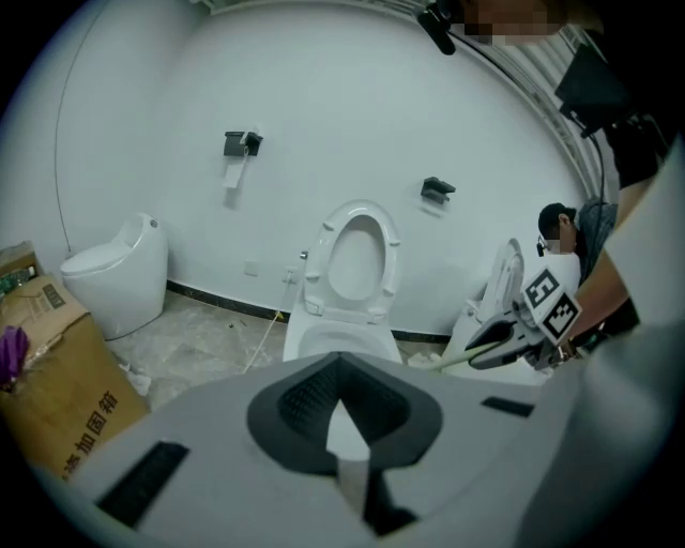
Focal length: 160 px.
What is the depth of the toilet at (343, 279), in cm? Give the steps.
True span ~ 37.0 cm
Endpoints: (300, 279), (399, 281)
Span in pixels = sqrt((399 - 300)**2 + (281 - 279)**2) = 99 px
Distance = focal length * true span / span in pixels = 160 * 37.0 / 99 = 59.8 cm
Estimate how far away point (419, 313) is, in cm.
111.6
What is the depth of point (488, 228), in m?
0.941
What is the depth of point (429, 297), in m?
1.079
